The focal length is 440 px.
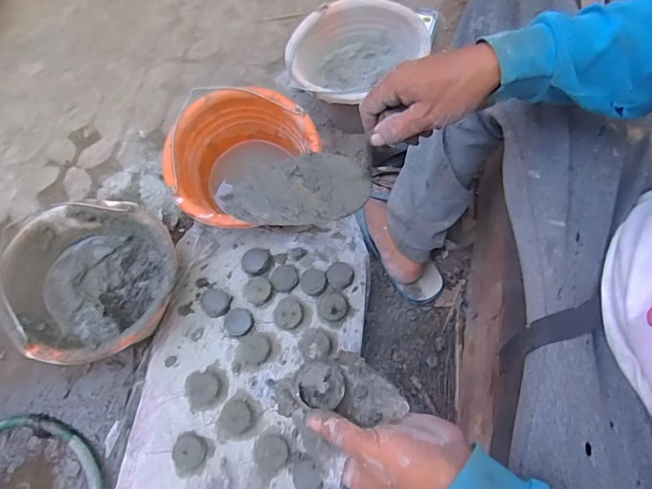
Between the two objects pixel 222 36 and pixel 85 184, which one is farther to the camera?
pixel 222 36

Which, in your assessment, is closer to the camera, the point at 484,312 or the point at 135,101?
the point at 484,312

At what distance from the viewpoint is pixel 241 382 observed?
0.685m

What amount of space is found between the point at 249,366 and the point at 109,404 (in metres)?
0.263

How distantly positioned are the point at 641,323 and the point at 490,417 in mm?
325

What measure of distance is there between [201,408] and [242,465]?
10.4 cm

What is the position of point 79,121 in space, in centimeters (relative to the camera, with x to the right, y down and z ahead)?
(-51.7, -26.1, 98.1)

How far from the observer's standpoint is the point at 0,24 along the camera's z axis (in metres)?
1.119

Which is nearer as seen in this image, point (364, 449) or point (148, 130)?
point (364, 449)

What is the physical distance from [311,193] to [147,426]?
0.460m

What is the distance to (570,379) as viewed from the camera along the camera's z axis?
0.375m

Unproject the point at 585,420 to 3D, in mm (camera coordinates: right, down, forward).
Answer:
(225, 152, 358)

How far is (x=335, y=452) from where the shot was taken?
1.173 ft

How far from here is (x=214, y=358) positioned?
707 millimetres

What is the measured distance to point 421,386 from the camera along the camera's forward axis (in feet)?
2.380

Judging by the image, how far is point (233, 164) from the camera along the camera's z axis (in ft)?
2.821

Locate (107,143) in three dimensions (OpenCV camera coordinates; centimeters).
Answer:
(-44.9, -21.1, 95.7)

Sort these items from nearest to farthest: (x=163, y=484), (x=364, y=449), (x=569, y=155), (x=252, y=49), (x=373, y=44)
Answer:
1. (x=364, y=449)
2. (x=569, y=155)
3. (x=163, y=484)
4. (x=373, y=44)
5. (x=252, y=49)

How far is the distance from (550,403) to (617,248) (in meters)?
0.158

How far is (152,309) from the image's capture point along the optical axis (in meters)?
0.649

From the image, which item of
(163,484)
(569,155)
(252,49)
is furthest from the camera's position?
(252,49)

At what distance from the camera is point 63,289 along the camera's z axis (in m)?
0.737

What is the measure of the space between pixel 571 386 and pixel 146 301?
0.657 m
